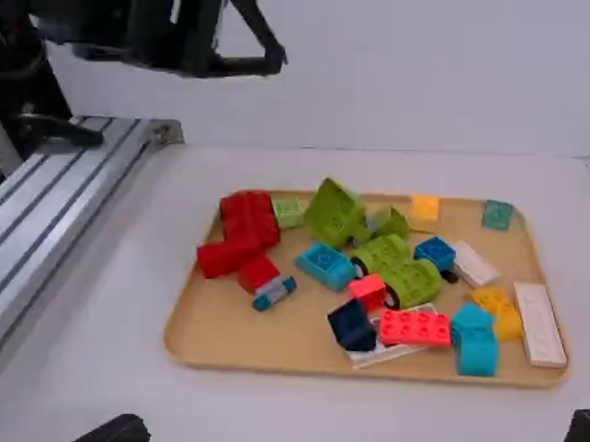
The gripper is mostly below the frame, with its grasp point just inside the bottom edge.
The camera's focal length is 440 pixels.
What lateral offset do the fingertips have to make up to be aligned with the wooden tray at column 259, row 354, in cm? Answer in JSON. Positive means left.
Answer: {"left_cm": 9.1}
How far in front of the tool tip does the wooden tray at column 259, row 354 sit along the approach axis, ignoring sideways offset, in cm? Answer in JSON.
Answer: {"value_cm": 26.5}
